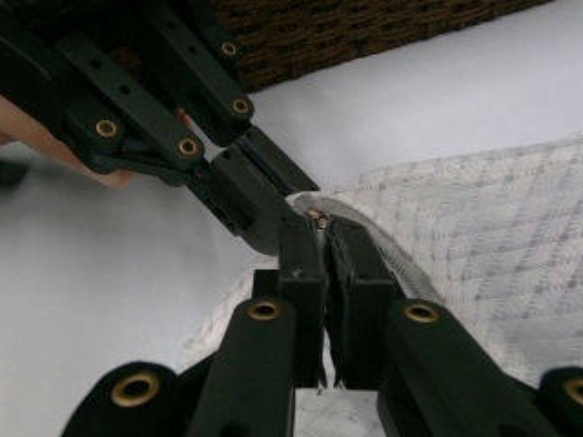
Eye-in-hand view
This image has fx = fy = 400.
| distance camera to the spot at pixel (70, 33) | 0.117 meters |
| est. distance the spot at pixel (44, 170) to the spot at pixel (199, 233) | 0.124 meters |
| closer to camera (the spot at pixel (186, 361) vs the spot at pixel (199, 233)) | the spot at pixel (186, 361) |
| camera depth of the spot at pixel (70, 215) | 0.211 meters |
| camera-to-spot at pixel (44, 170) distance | 0.239 meters |
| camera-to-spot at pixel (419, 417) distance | 0.063 meters |
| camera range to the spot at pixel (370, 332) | 0.074 meters |
